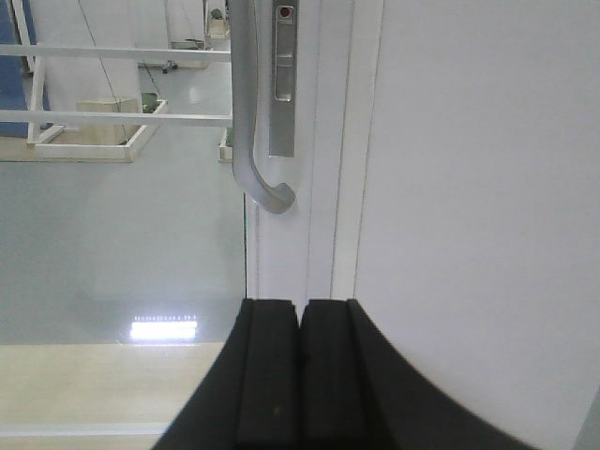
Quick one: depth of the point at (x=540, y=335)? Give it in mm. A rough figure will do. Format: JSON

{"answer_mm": 657}

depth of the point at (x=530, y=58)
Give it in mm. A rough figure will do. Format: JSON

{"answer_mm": 492}

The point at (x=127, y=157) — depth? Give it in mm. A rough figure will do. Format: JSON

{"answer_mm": 512}

